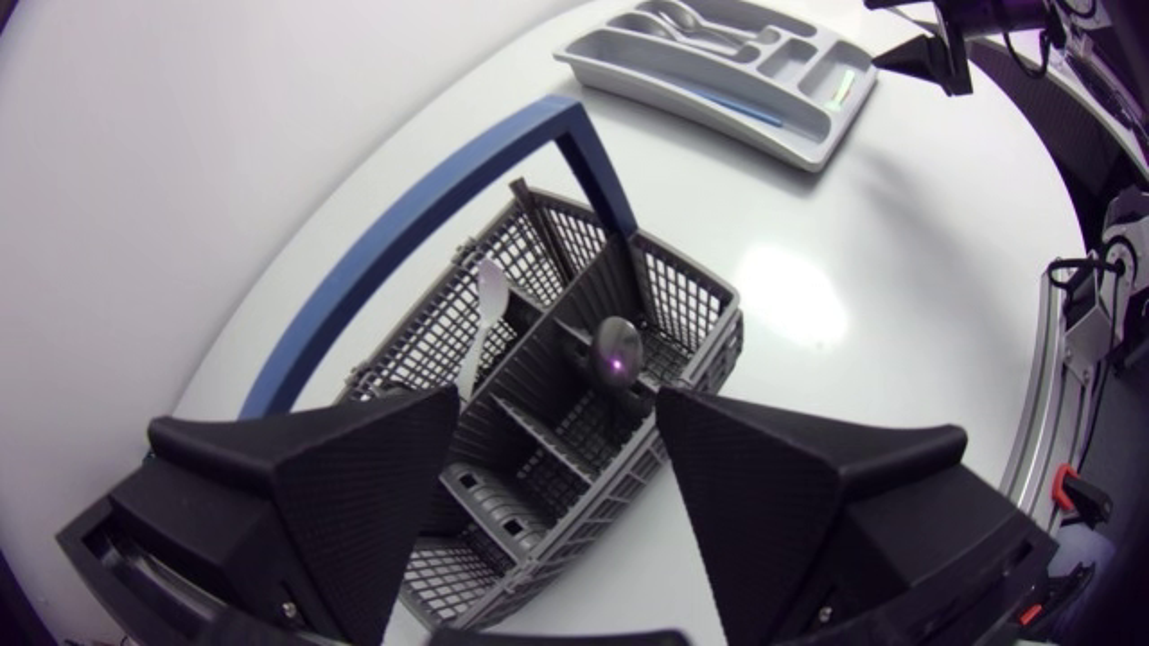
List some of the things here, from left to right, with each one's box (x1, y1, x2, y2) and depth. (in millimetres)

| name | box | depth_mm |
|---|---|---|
| gray cutlery basket | [339, 181, 743, 628] | 270 |
| metal spoon | [456, 258, 510, 400] | 224 |
| gray cutlery tray | [555, 0, 876, 172] | 366 |
| metal spoon | [589, 316, 643, 389] | 172 |
| metal spoon | [609, 13, 731, 57] | 476 |

